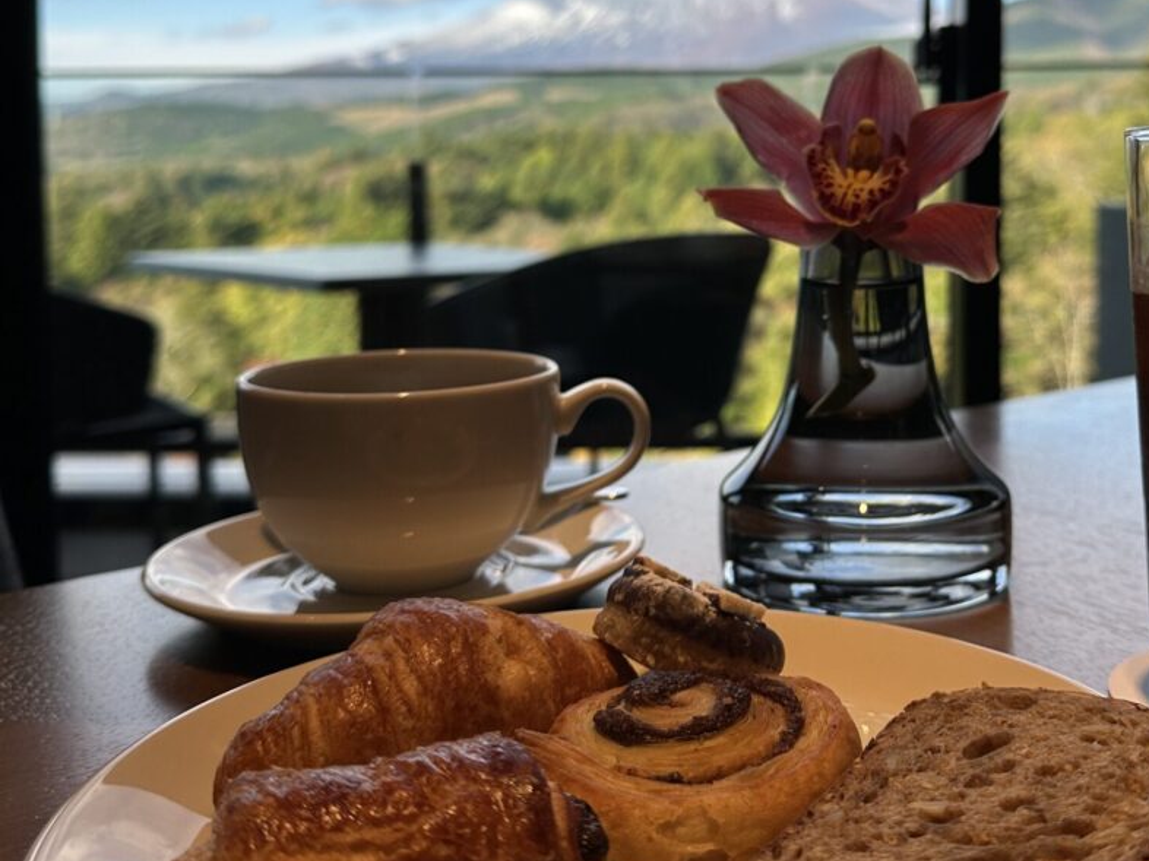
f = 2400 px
Question: Depth estimate for the bread crust at pixel x=972, y=855, please. Roughly is fine. Reply in plain English.
Answer: The camera sees the bread crust at pixel x=972, y=855 at a depth of 48 cm.

Question: How far away from the viewer does the coffee cup at pixel x=414, y=456 sit? Roughly is fine. Reply in plain English.
Answer: The depth at the coffee cup at pixel x=414, y=456 is 66 cm.

Question: Estimate the distance that separates the coffee cup at pixel x=414, y=456 and the bread crust at pixel x=972, y=855. Roughly is fine. Reply in plain English.
Answer: A string stretched from the coffee cup at pixel x=414, y=456 to the bread crust at pixel x=972, y=855 would measure 25 cm.

Question: Is the point at x=645, y=594 nearer the camera than the point at x=329, y=550 is? (yes/no)
Answer: yes

